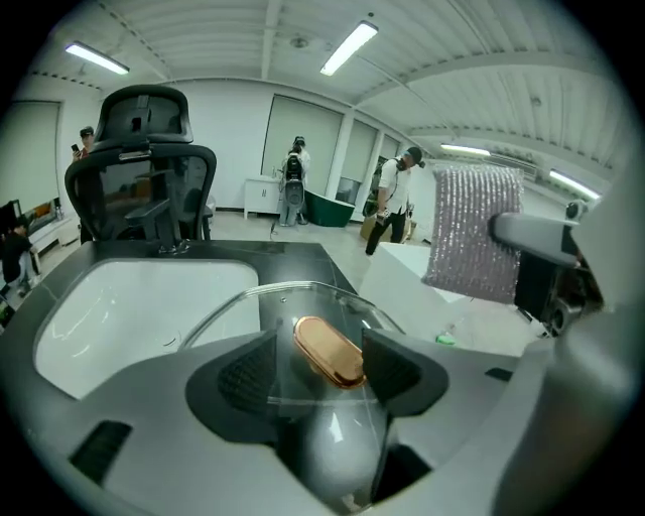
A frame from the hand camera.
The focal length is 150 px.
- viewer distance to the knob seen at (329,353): 10.8 centimeters.
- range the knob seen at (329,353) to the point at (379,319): 15.5 centimeters.
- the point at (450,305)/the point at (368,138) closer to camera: The point at (450,305).
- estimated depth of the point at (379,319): 23.0 centimeters.
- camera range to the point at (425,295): 79.2 centimeters.
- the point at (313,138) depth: 277.5 centimeters.
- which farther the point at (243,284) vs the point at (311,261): The point at (311,261).
